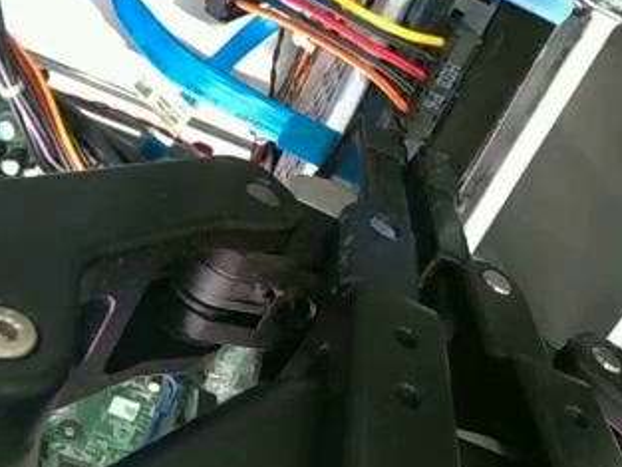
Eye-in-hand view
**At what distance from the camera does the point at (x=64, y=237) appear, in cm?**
8.7 cm

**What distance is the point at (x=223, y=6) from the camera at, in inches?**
6.5 in

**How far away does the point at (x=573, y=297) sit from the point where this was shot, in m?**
0.239 m

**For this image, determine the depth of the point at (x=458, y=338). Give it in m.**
0.120 m

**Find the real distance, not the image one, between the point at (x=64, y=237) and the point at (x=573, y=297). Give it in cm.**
18.7 cm

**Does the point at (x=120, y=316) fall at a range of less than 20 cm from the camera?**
yes

